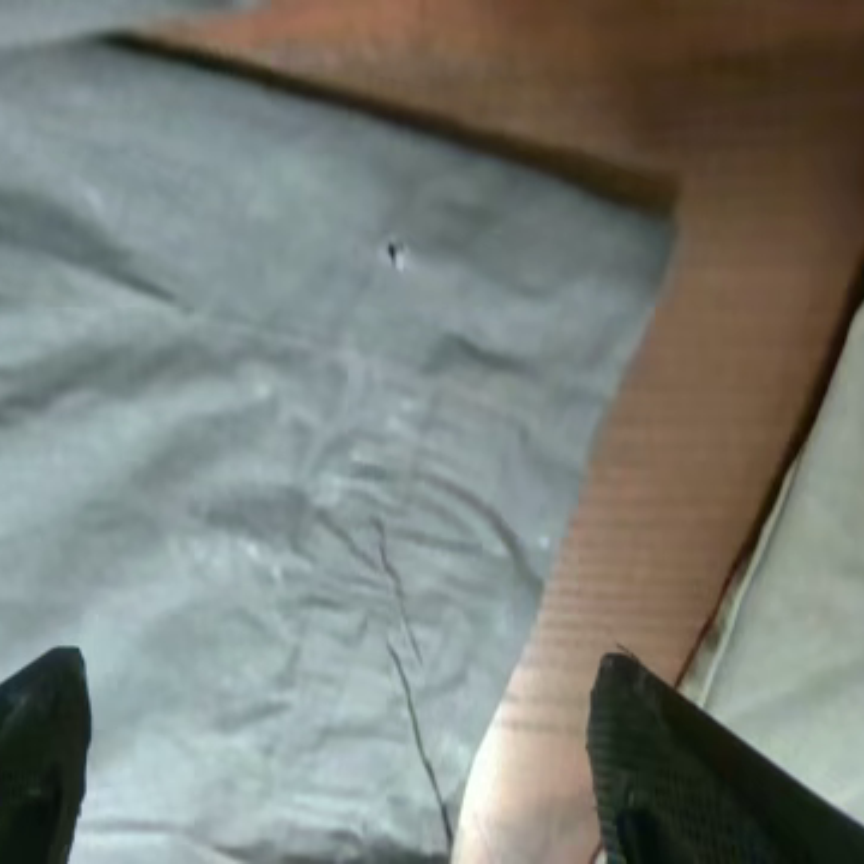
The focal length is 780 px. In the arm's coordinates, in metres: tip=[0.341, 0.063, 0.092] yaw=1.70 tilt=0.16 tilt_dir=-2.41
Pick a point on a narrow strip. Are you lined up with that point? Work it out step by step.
Narrow strip: pixel (709, 433)
Going straight down, the gripper lands at: (381, 449)
Error right in the picture: about 0.077 m
Error up in the picture: about 0.007 m
Picture right, in the arm's axes = (cos(yaw), sin(yaw)) = (cos(1.70), sin(1.70)) = (-0.129, 0.992)
Picture up, in the arm's axes = (-sin(yaw), cos(yaw)) = (-0.992, -0.129)
Move = error right * picture right + error up * picture up = 0.077 * (-0.129, 0.992) + 0.007 * (-0.992, -0.129) = (-0.017, 0.075) m
Target = tip + move = (0.341, 0.063) + (-0.017, 0.075) = (0.324, 0.138) m
Distance to move = sqrt((-0.017)^2 + 0.075^2) = 0.077 m
Lined up (within 0.02 m)? 0.077 >= 0.02, so no
